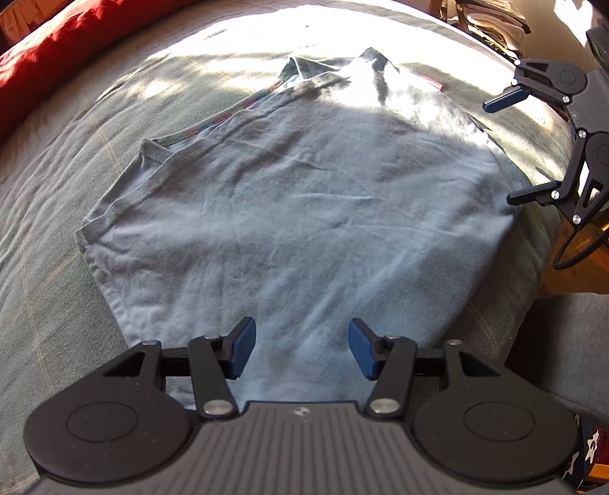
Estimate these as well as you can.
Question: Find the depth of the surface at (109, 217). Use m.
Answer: 0.216 metres

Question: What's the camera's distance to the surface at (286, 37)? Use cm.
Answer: 33.3 centimetres

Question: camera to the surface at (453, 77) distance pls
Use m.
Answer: 0.315 metres

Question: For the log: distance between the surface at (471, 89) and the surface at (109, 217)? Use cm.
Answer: 48.0 centimetres

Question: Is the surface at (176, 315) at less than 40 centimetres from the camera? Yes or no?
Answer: yes

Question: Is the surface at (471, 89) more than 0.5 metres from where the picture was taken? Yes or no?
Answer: no

